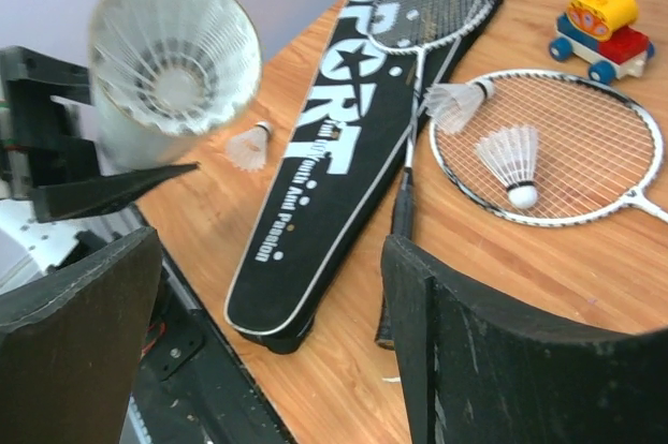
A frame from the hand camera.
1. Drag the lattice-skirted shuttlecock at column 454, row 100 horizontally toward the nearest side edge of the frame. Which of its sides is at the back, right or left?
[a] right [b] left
b
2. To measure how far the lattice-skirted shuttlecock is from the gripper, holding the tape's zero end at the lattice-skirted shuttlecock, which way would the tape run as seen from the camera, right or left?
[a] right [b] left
b
